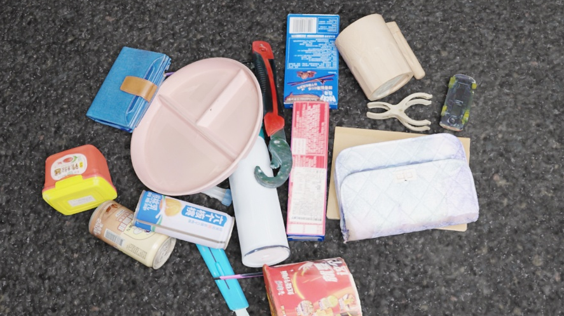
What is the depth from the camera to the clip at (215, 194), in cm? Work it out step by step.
Opposite edges: (204, 189), (231, 204)
Real size across the view ≈ 4.6 cm
Size in the image = √((231 - 204)² + (204 - 189)²) = 31 px
Focal length ≈ 580 px
Depth = focal length · real size / size in the image = 580 · 4.6 / 31 = 86.1 cm
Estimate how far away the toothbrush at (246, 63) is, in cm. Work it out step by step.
Opposite edges: (164, 72), (255, 65)
Real size across the view ≈ 14.7 cm
Size in the image = √((255 - 164)² + (72 - 65)²) = 91 px
Depth = focal length · real size / size in the image = 580 · 14.7 / 91 = 93.7 cm
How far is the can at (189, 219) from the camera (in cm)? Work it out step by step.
Opposite edges: (136, 207), (231, 234)
Real size across the view ≈ 14.0 cm
Size in the image = √((231 - 136)² + (234 - 207)²) = 99 px
Depth = focal length · real size / size in the image = 580 · 14.0 / 99 = 82.0 cm
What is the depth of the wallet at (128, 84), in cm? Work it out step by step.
Opposite edges: (150, 51), (109, 125)
Real size across the view ≈ 13.4 cm
Size in the image = √((150 - 109)² + (125 - 51)²) = 85 px
Depth = focal length · real size / size in the image = 580 · 13.4 / 85 = 91.4 cm
